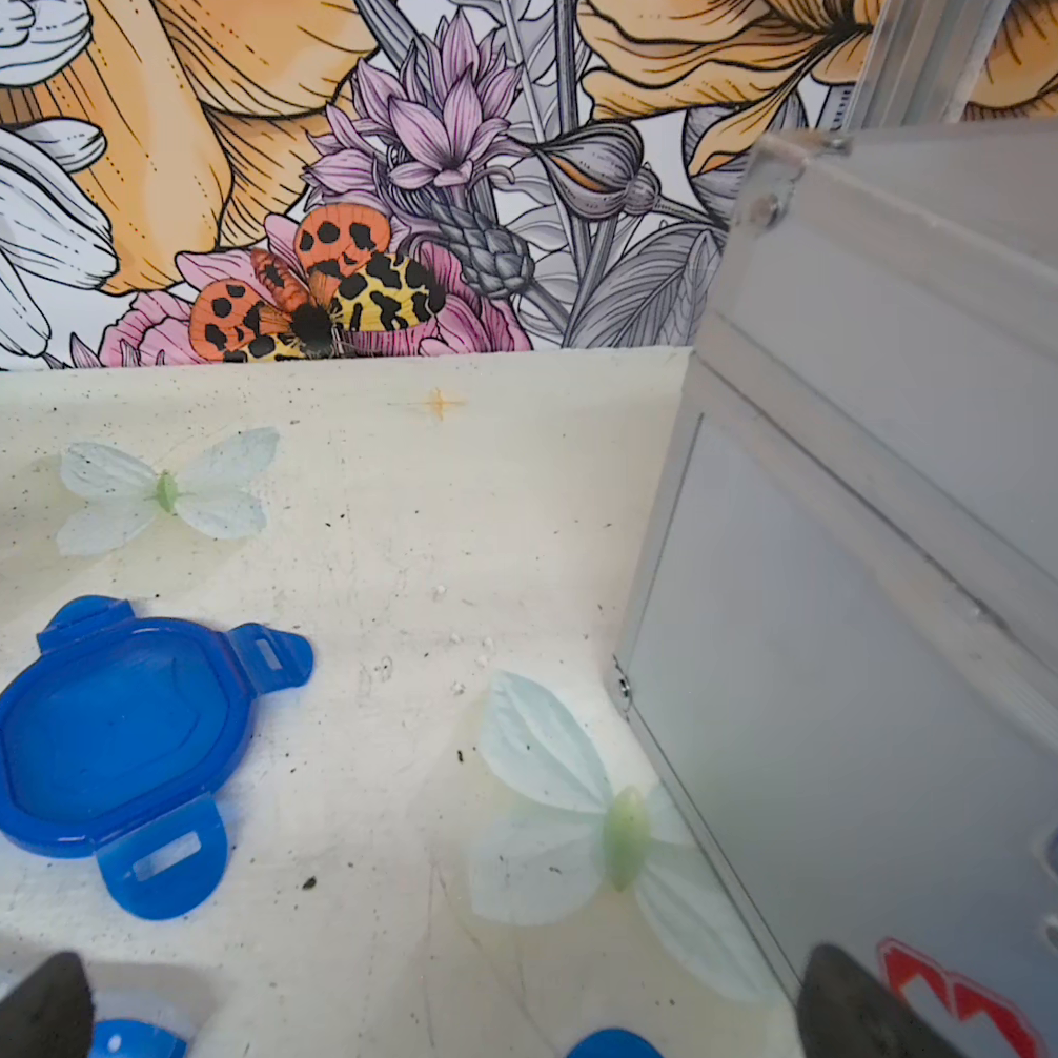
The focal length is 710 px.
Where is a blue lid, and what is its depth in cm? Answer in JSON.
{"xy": [98, 760], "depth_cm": 22.2}
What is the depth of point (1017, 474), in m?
0.100
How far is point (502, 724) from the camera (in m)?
0.240
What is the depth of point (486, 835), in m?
0.213
